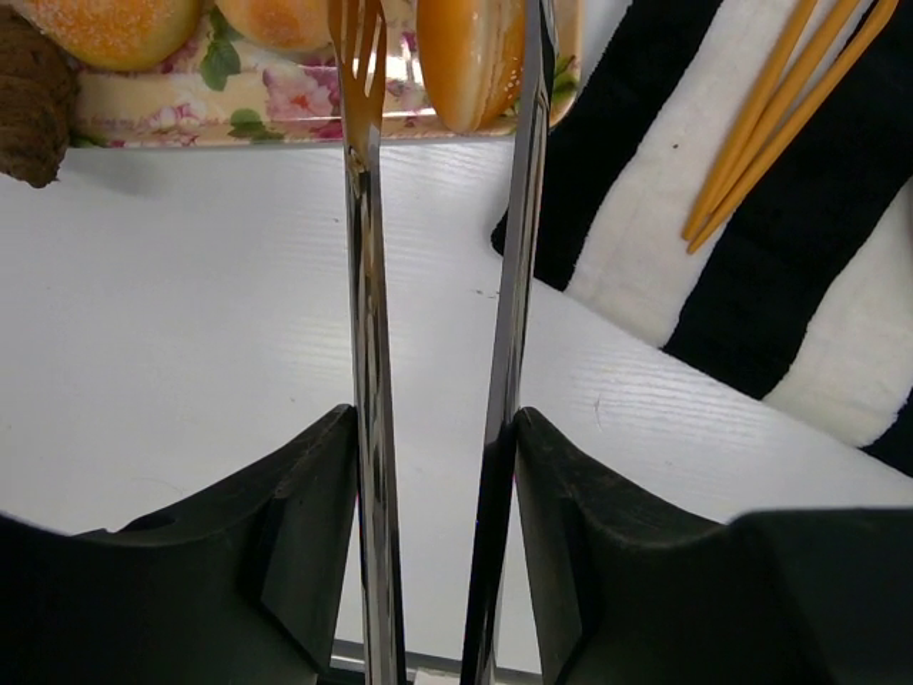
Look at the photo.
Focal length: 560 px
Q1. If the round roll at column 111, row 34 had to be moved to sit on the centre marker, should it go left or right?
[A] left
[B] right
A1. B

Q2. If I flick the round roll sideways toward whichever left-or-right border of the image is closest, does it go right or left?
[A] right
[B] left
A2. B

